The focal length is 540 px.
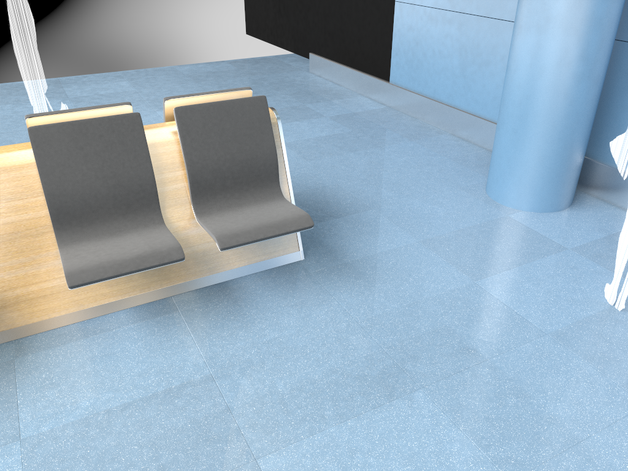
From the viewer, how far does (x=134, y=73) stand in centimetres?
715

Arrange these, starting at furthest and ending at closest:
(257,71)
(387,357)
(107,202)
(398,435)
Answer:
(257,71), (107,202), (387,357), (398,435)

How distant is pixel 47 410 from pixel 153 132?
135 centimetres

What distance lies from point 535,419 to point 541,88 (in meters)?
2.05

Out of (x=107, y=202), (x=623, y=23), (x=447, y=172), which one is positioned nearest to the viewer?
(x=107, y=202)

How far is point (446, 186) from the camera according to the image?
158 inches

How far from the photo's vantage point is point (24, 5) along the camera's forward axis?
10.5ft

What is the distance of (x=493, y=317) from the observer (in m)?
2.66

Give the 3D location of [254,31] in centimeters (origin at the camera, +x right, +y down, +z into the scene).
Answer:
(-104, -355, 947)

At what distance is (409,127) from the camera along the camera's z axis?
522 cm

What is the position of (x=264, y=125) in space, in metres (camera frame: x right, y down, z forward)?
(-0.26, -0.58, 2.86)

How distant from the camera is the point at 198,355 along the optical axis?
7.94 ft

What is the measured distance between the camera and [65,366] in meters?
2.36

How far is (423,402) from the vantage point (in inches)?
85.9

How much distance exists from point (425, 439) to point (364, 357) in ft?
1.59

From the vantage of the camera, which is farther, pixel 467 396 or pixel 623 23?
pixel 623 23

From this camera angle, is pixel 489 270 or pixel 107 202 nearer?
pixel 107 202

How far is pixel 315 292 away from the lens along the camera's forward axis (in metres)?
2.84

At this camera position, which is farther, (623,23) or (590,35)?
(623,23)

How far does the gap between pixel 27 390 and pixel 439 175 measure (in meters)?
3.10

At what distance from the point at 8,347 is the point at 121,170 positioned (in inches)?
37.3

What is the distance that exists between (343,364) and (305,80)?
5109 millimetres

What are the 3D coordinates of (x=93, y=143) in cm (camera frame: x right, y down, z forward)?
(-102, -43, 251)
